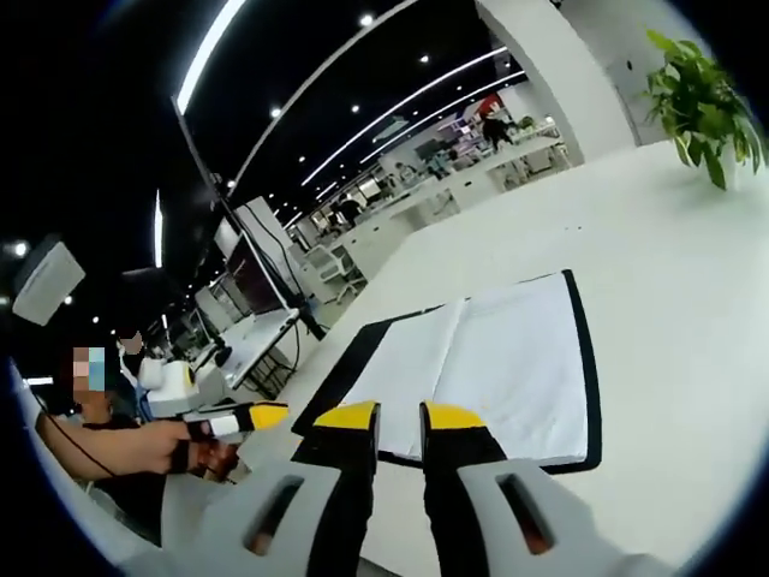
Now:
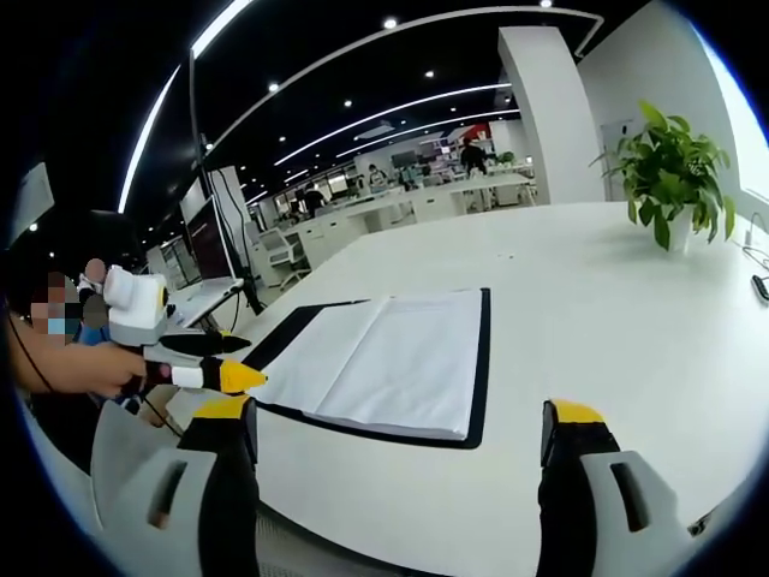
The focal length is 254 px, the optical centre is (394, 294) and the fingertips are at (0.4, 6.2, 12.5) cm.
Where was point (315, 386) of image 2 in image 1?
[405, 420]
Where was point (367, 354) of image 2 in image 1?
[457, 372]
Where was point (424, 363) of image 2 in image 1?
[527, 376]
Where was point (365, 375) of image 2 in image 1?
[462, 401]
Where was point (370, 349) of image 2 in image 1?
[460, 366]
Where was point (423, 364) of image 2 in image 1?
[526, 377]
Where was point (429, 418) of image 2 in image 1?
[547, 443]
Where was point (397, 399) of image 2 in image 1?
[506, 427]
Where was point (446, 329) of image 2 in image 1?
[539, 328]
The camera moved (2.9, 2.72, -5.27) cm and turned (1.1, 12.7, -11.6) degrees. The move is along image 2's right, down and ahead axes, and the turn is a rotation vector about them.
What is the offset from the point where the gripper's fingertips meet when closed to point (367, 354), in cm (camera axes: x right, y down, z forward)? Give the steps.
Same point in image 1: (457, 372)
Lens distortion: too large to triangulate
Depth by eye ≈ 37.5 cm
Right of the camera ≈ -4.2 cm
Down from the camera ≈ 9.0 cm
From the fingertips = (right, down, depth) - fingertips = (-4.2, 9.0, 37.5) - (0.4, 6.2, 12.5) = (-4.6, 2.8, 25.0) cm
Between the fingers? no
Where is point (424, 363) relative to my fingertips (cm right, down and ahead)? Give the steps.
Same point in image 1: (527, 376)
Lens distortion: too large to triangulate
Depth by eye ≈ 31.8 cm
Right of the camera ≈ 3.9 cm
Down from the camera ≈ 9.0 cm
From the fingertips = (right, down, depth) - fingertips = (3.9, 9.0, 31.8) - (0.4, 6.2, 12.5) = (3.5, 2.8, 19.3) cm
Between the fingers? no
